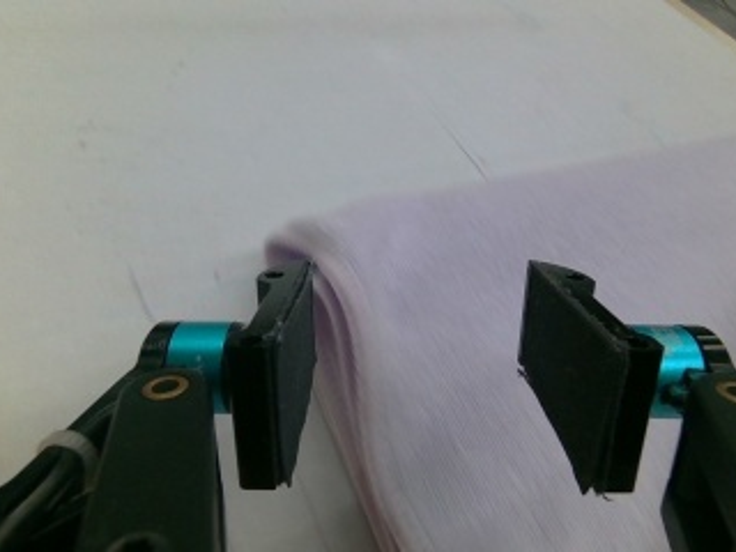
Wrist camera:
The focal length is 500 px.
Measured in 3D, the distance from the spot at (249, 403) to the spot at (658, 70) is 0.377 metres.
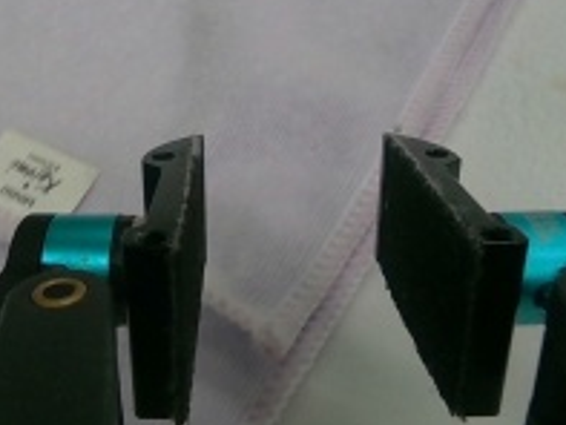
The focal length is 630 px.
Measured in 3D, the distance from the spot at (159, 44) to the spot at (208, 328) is 0.087 metres.
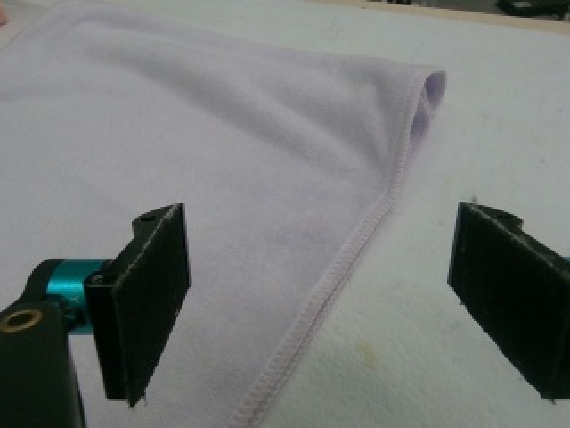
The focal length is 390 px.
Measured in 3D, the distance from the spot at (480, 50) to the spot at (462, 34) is 0.030 metres.
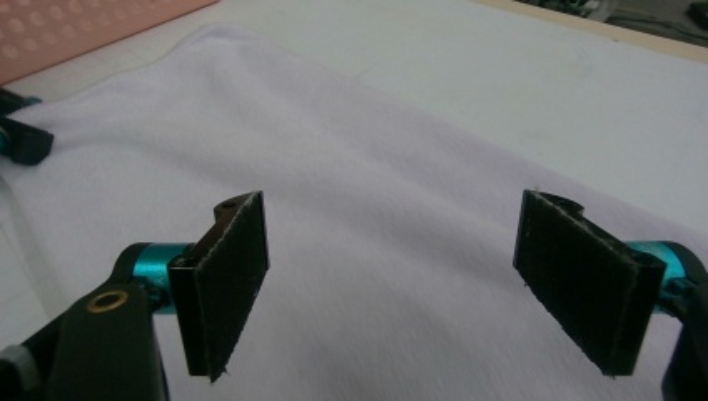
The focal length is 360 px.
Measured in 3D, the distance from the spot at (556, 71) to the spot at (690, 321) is 0.261 metres.
